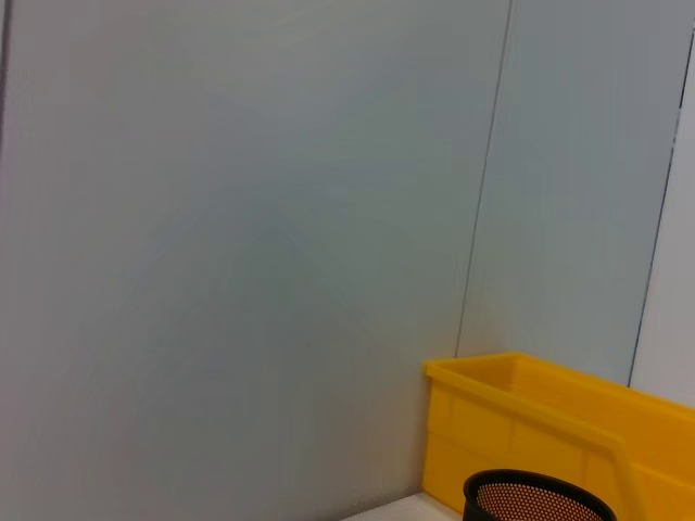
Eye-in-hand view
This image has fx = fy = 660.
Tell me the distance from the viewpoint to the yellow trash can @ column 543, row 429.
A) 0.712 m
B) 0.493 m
B)
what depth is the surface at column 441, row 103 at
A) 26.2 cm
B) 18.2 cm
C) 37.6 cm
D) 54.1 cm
D)
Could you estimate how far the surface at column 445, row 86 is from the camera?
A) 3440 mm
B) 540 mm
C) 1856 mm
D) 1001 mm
B)
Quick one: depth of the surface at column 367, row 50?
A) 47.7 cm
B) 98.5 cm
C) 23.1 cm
A)
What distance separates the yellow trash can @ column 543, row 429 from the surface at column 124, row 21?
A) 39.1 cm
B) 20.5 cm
A)
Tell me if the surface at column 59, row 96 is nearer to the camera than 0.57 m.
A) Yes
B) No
A)
